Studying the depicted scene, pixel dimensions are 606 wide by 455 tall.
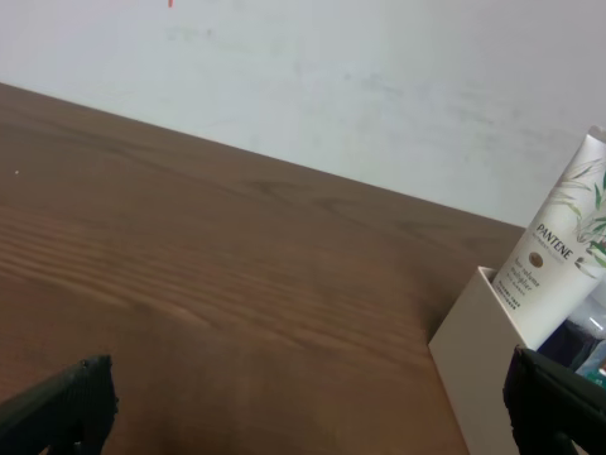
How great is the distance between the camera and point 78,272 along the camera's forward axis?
1.060ft

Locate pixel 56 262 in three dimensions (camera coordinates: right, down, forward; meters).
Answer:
(-0.197, 0.028, 0.325)

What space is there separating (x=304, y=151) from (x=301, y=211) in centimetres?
13.7

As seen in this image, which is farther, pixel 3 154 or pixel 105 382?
pixel 3 154

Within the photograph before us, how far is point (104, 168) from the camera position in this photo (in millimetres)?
458

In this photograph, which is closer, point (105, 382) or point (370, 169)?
point (105, 382)

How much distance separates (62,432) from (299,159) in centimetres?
54.8

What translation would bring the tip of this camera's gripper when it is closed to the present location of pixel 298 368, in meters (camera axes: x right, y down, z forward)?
(-0.002, 0.071, 0.210)

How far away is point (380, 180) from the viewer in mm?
620

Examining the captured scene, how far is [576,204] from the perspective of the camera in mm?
252

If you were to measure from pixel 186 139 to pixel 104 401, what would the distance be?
0.526 metres

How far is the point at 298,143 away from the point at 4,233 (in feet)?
1.232

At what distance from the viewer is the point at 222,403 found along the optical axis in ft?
0.869

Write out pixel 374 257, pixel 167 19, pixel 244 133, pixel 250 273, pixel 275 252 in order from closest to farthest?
pixel 250 273
pixel 275 252
pixel 374 257
pixel 167 19
pixel 244 133

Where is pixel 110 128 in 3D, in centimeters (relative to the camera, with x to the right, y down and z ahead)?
(-25.6, -13.2, 54.3)

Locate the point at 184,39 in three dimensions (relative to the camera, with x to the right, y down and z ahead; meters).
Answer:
(-0.152, -0.242, 0.527)

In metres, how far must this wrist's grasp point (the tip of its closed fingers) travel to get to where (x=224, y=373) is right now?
0.208

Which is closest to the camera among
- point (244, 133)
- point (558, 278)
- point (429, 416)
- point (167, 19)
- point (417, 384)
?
point (558, 278)

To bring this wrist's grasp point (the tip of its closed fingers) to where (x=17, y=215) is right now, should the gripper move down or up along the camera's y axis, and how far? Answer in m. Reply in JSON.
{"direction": "up", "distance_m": 0.045}

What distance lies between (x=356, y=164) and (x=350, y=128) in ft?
0.187

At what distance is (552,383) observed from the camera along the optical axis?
2.95 inches

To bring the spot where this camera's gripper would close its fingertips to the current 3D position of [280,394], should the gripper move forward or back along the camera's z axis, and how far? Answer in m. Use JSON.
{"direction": "forward", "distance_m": 0.187}

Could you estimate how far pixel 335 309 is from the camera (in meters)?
0.371

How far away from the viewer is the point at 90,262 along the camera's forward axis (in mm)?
335

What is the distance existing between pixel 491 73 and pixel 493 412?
0.435 metres

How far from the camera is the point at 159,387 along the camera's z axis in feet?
0.860

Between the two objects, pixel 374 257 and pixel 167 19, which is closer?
pixel 374 257
